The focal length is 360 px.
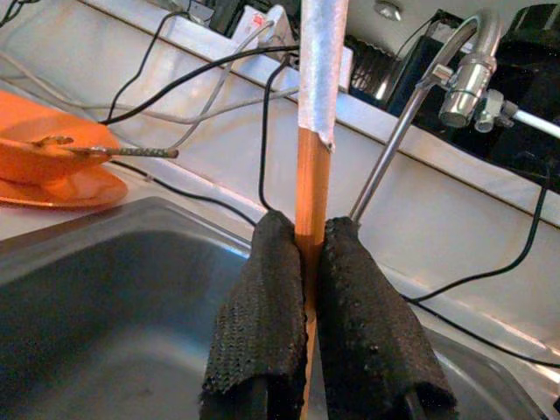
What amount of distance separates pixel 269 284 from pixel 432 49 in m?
0.58

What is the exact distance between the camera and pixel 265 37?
0.47 meters

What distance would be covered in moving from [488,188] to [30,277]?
50.7cm

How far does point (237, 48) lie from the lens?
0.46 meters

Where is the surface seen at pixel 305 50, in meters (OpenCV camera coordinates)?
(0.006, -0.033, 0.074)

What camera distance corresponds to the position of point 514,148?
0.51 m

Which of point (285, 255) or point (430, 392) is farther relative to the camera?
point (285, 255)

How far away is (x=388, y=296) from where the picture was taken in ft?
0.22

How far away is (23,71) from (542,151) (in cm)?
77.4

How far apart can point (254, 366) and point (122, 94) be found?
21.82 inches

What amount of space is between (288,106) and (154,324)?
0.34 m

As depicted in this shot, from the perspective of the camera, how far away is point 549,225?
47.8cm

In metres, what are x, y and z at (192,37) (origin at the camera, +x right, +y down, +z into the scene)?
(-0.120, -0.236, 0.486)

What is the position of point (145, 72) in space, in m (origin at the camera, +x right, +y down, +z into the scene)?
(-0.196, -0.197, 0.512)

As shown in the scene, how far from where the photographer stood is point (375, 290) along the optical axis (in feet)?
0.22

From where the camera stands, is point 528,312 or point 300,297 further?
point 528,312

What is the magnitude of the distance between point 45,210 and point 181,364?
0.807ft

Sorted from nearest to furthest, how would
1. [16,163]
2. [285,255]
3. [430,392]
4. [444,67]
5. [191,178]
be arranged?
[430,392] → [285,255] → [444,67] → [16,163] → [191,178]

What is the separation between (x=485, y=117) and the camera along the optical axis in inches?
9.80

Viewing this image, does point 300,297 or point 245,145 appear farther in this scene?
point 245,145

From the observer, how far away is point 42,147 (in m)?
0.31

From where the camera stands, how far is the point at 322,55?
0.239 ft

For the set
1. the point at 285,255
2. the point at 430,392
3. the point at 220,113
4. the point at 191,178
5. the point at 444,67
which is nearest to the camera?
the point at 430,392
